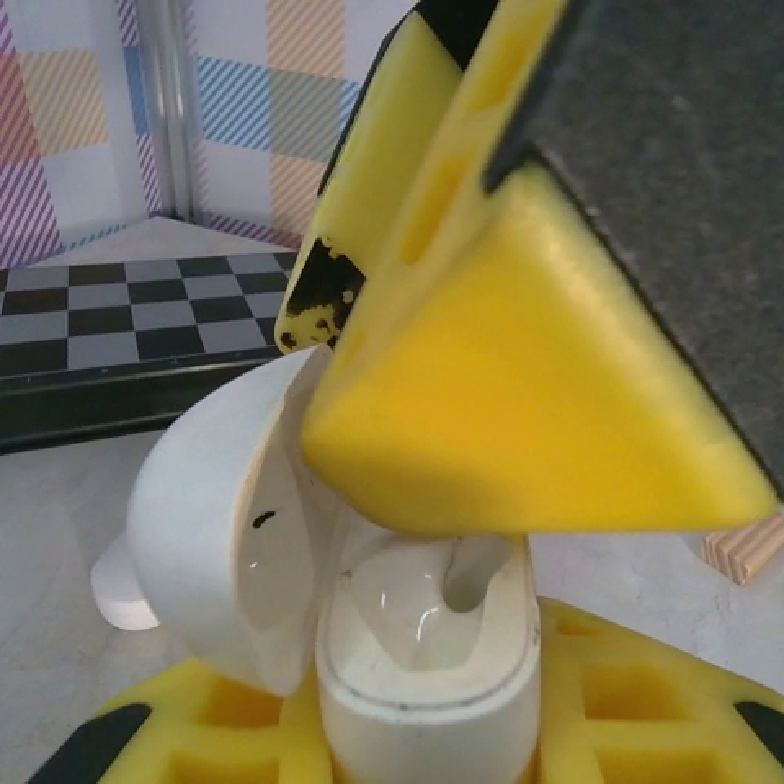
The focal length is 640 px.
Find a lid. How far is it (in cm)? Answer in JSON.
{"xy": [224, 523], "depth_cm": 4.8}
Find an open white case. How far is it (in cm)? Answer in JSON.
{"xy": [430, 677], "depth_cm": 5.2}
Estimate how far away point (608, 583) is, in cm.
33.9
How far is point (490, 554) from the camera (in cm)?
6.6
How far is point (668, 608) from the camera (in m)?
0.33
